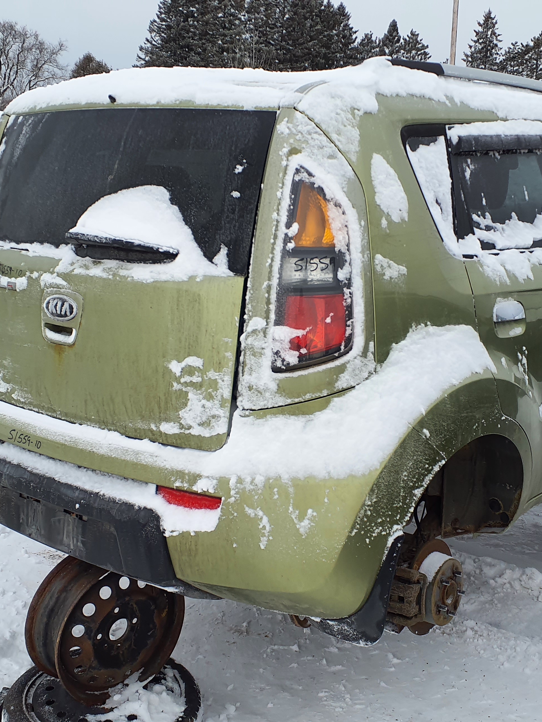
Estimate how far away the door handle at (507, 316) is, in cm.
222.2
